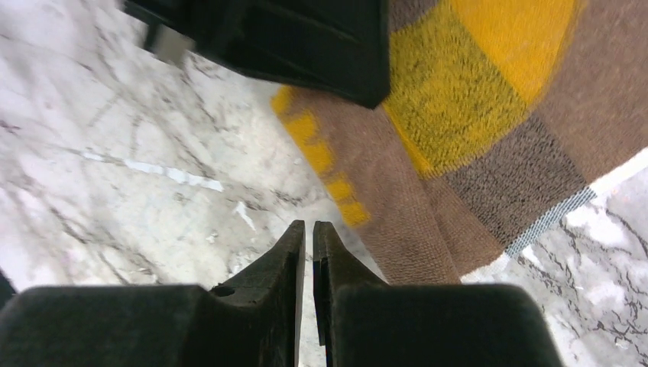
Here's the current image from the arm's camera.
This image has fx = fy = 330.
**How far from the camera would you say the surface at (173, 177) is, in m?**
approximately 0.190 meters

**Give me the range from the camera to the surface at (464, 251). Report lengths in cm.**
approximately 15.3 centimeters

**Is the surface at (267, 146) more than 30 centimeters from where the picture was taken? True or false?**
false

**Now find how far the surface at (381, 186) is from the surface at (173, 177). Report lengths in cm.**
approximately 12.1 centimeters

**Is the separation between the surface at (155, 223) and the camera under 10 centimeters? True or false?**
false

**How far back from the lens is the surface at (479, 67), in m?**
approximately 0.140 meters

